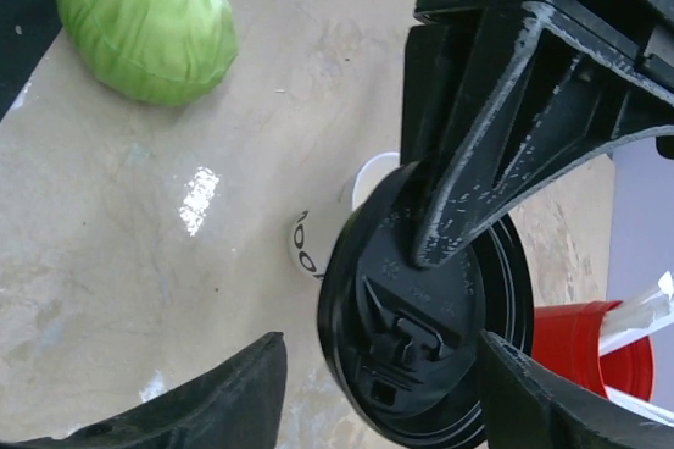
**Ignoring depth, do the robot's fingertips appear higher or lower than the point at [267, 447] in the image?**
Higher

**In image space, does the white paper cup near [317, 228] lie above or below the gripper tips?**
Above

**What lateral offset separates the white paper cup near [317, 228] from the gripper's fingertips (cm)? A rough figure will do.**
Left: 5 cm

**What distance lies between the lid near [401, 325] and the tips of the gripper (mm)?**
15 mm

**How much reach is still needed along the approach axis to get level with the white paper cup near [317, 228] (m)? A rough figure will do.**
0.17 m

